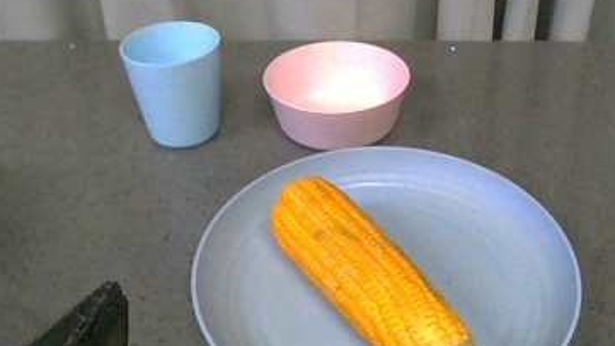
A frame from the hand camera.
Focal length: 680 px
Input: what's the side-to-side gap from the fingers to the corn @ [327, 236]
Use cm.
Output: About 2.1cm left, I think.
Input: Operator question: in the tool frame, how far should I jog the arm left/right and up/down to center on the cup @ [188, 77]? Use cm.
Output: It's 13.0cm left and 14.0cm down in the gripper's frame.
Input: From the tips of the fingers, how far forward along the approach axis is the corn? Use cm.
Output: Looks like 23.7cm.
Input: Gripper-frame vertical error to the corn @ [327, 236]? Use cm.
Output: Go 17.2cm down.
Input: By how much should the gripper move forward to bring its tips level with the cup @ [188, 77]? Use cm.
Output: Approximately 38.8cm.
